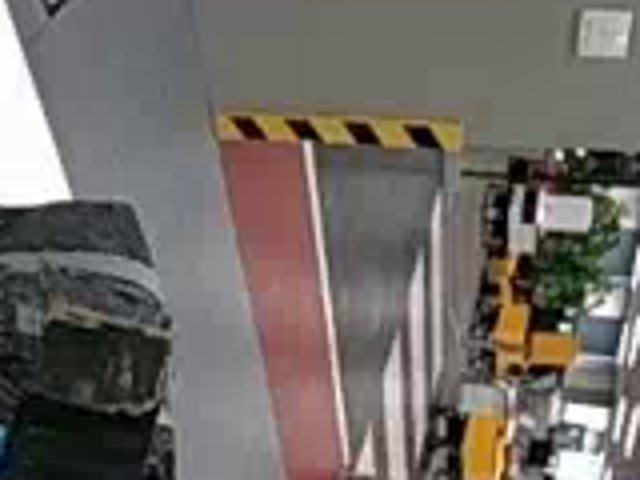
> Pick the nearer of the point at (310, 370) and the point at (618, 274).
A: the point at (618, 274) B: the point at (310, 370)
B
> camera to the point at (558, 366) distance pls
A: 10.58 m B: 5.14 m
A
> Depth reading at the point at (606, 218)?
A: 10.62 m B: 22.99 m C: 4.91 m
A
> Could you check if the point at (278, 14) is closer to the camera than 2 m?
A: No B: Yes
A
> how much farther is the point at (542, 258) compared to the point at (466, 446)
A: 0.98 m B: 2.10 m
B
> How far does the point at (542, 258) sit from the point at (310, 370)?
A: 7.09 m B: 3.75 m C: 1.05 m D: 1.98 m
A
